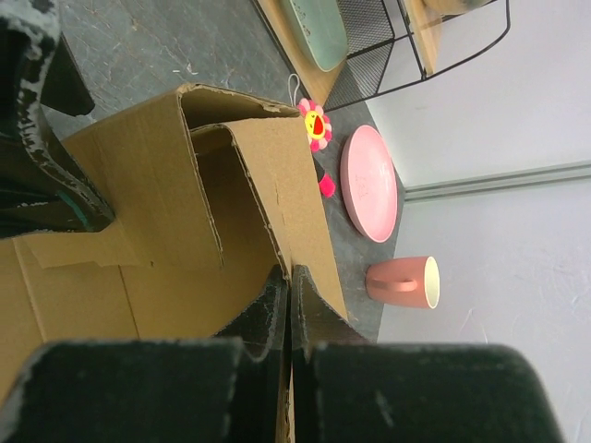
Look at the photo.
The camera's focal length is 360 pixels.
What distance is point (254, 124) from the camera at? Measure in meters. 0.124 meters
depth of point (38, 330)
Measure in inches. 8.6 inches
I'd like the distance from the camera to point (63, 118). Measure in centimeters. 24.4 centimeters
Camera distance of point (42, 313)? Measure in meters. 0.219 meters
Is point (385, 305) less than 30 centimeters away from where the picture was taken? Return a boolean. False
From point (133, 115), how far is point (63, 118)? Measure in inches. 6.6 inches
